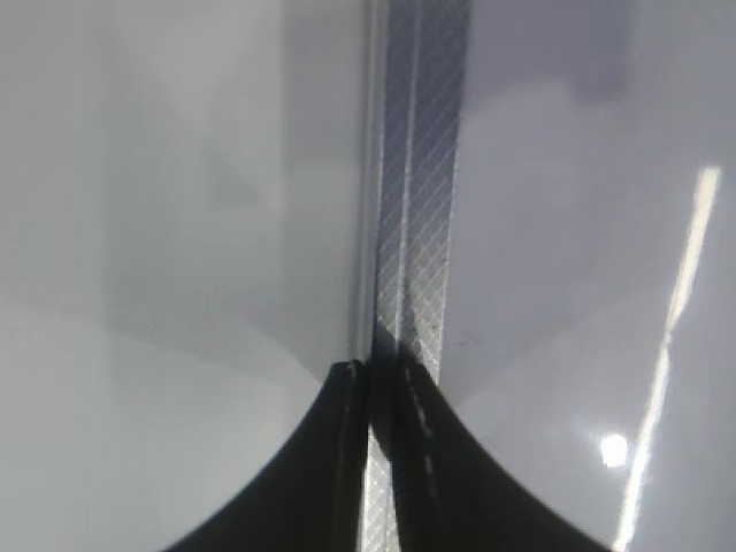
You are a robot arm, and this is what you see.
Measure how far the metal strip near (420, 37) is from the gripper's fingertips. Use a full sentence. Measured from the fingertips, the metal strip near (420, 37) is 8.0cm away.
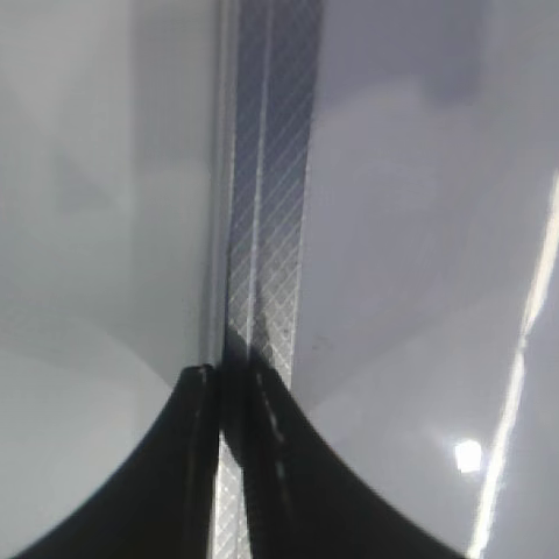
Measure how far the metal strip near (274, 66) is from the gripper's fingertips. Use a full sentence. Measured from the fingertips, the metal strip near (274, 66) is 7.5cm away.
